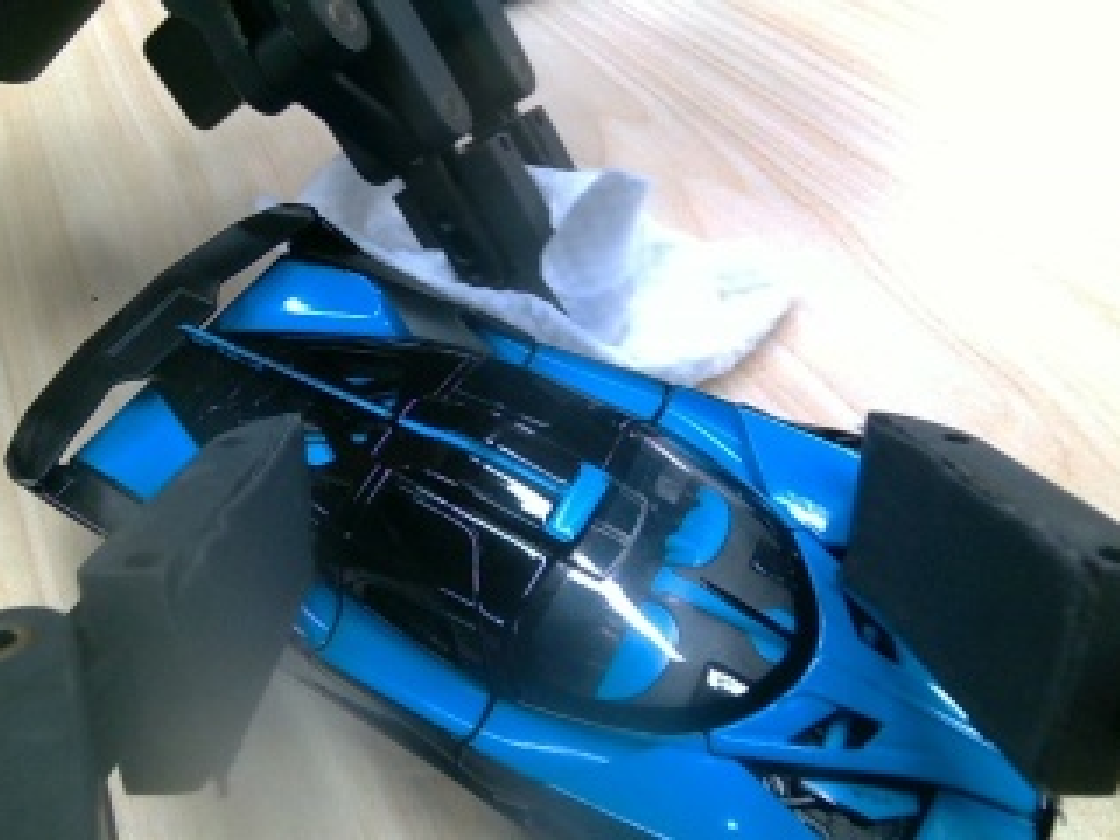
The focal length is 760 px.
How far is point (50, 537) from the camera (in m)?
0.145
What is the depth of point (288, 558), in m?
0.080
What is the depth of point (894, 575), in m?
0.081
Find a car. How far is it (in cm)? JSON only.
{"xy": [582, 621], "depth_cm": 9.6}
